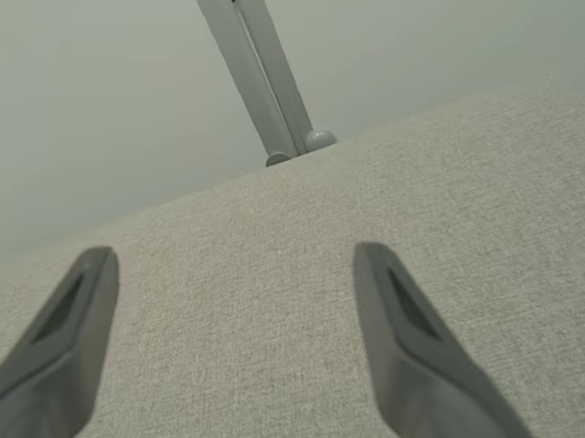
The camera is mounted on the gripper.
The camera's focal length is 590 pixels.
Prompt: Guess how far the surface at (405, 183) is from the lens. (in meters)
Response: 0.390 meters.

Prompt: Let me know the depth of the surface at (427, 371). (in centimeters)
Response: 8.5 centimeters.

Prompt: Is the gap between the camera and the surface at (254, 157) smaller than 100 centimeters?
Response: Yes.

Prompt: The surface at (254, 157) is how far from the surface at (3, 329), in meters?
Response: 0.456 meters.

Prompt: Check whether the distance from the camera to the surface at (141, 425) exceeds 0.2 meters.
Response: Yes.

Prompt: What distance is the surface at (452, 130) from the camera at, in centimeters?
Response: 43.7 centimeters.

